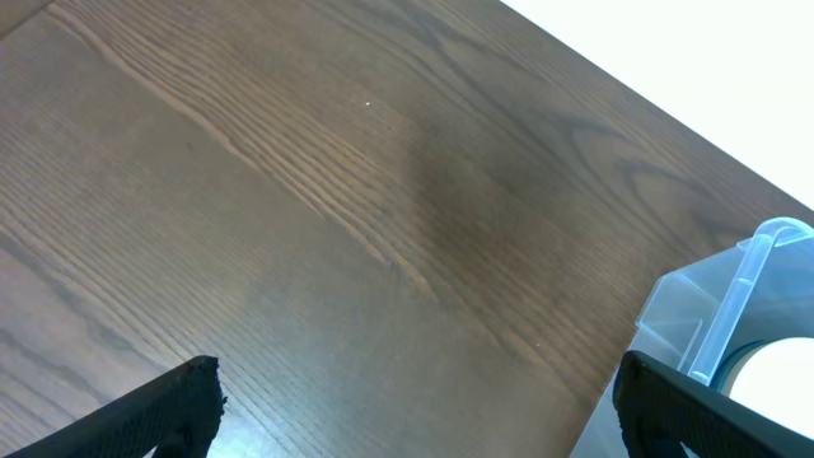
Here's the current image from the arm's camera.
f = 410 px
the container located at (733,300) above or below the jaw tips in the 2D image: above
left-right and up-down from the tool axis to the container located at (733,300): right by 0.23 metres, then down by 0.10 metres
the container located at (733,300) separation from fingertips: 0.30 metres
